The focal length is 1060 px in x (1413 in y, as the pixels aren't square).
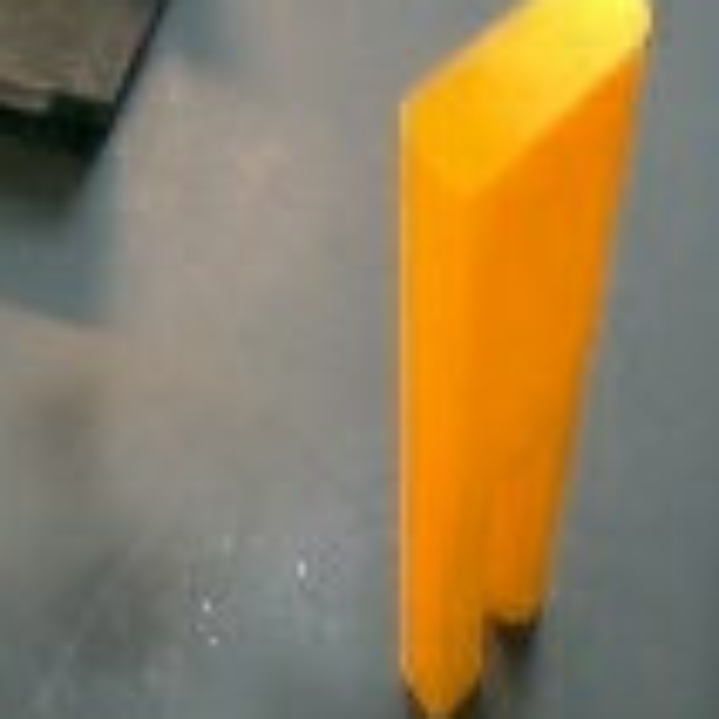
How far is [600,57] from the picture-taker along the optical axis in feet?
0.464

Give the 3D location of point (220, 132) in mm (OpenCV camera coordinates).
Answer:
(-43, -54, 340)

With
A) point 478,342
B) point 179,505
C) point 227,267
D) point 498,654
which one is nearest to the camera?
point 478,342

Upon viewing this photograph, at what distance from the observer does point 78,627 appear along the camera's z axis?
10.80 inches

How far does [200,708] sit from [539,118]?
0.165 m

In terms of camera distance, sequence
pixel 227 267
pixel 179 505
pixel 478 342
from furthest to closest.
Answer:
pixel 227 267 > pixel 179 505 > pixel 478 342

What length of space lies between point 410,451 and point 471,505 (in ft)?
0.052

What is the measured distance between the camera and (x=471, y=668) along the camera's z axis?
25.1 cm

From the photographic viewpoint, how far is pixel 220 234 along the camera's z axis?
323 millimetres

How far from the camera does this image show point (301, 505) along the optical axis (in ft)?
0.934

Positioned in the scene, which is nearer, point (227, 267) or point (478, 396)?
point (478, 396)

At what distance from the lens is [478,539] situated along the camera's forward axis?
0.678ft

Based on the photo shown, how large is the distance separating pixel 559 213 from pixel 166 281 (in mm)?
184

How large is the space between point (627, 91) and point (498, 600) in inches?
5.22

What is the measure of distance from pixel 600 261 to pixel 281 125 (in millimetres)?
182

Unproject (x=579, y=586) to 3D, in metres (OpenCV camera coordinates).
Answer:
(0.057, 0.044, 0.271)

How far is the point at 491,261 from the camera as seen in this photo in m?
0.146

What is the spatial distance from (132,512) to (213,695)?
44 mm

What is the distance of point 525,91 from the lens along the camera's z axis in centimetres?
13.9

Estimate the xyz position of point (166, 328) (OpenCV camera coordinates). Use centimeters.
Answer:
(-5.4, -0.7, 31.0)

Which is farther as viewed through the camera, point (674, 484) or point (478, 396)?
point (674, 484)

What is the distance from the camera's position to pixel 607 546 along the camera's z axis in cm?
27.5

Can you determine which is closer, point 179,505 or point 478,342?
point 478,342
